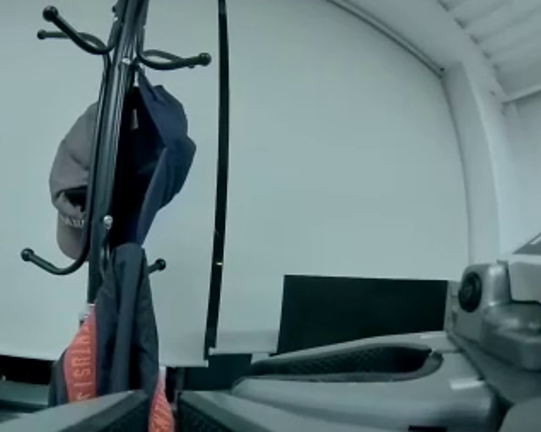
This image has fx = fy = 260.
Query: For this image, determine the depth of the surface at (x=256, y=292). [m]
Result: 0.801 metres
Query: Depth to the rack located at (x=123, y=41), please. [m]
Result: 0.328 metres
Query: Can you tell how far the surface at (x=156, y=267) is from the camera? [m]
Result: 0.386 metres
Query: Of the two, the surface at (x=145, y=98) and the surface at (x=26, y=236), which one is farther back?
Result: the surface at (x=26, y=236)
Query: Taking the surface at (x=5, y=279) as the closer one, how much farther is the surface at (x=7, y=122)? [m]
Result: 0.073 metres
